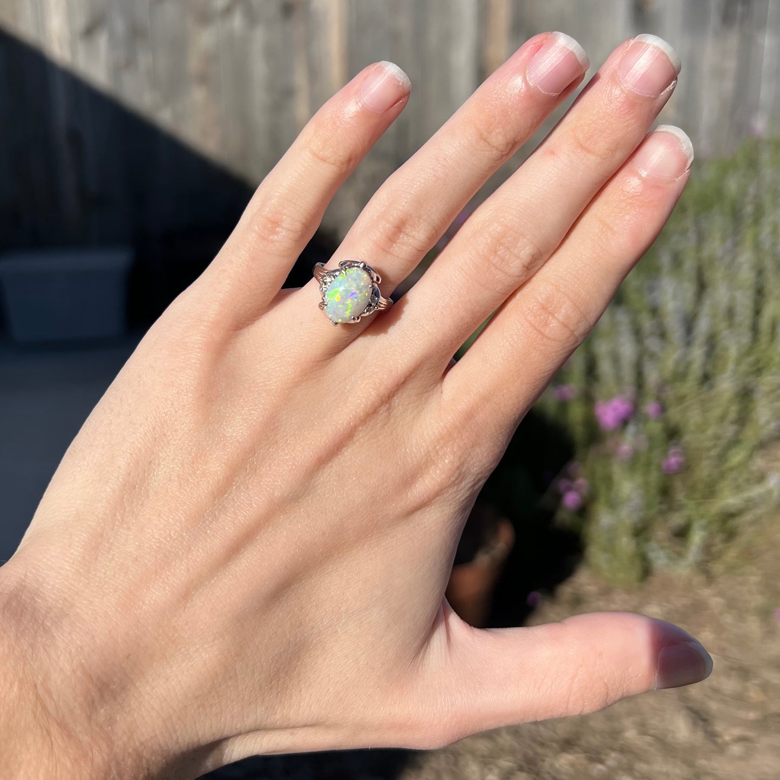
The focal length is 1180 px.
From the lens, the oval gemstone at pixel (348,294) is about 274 millimetres away.
The camera is separated from the ring at pixel (350,291) by 274 millimetres.
Measured from the camera, the point at (358,97) is 277 millimetres away.
The distance between the lens and the point at (61,581) is 266 millimetres.
